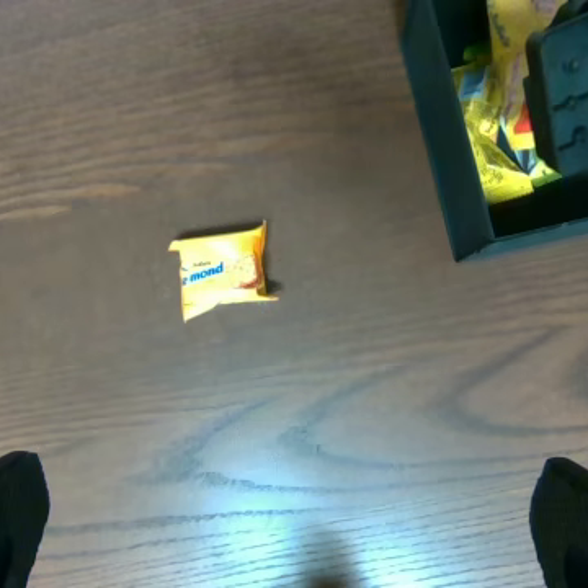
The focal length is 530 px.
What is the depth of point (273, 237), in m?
0.408
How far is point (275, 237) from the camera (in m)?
0.407
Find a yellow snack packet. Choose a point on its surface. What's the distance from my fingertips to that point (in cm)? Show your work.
Where the fingertips would meet: at (279, 482), depth ≈ 9.5 cm
Yellow snack packet: at (221, 258), depth ≈ 38.4 cm
Forward = object depth − fingertip depth = 38.4 − 9.5 = 28.9 cm
Right of the fingertips ≈ -4.5 cm
Down from the fingertips ≈ -5.9 cm
Distance = √(forward² + right² + down²) = √(28.9² + (-4.5)² + (-5.9)²) = 29.8 cm
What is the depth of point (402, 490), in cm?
38.5
